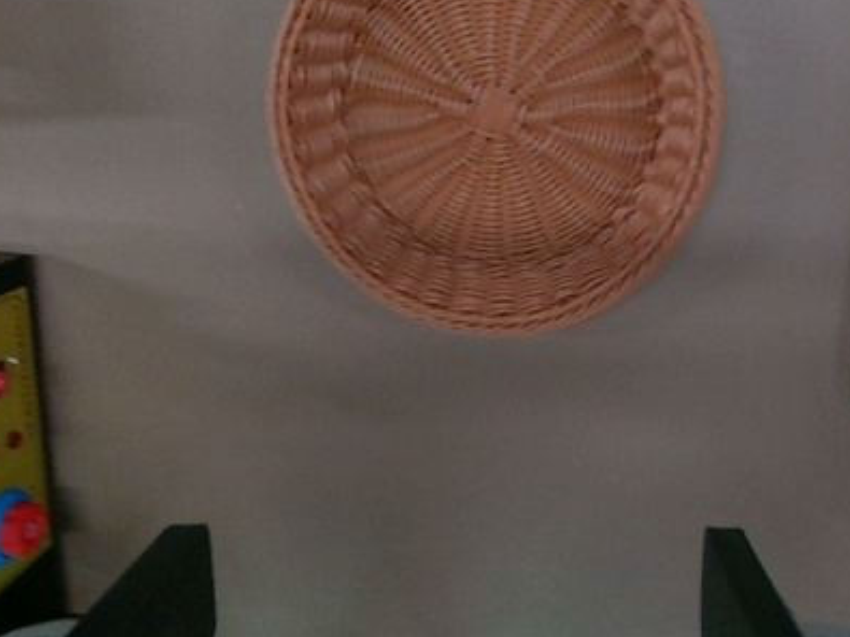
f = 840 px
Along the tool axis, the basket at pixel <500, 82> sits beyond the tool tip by 43.2 cm.
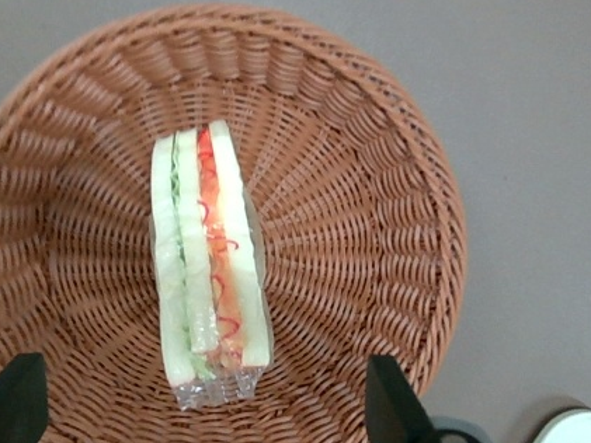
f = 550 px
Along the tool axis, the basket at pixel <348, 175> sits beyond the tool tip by 19.6 cm.
